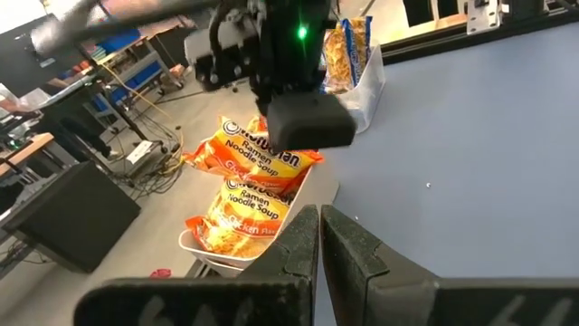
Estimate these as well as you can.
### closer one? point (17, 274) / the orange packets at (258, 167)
The orange packets at (258, 167).

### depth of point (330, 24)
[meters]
About 0.226 meters.

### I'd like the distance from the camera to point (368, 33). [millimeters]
About 471 millimeters.

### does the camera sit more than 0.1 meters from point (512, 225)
Yes.

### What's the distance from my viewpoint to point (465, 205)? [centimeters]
About 30.9 centimeters.

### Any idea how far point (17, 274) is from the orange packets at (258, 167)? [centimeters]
About 323.7 centimeters.

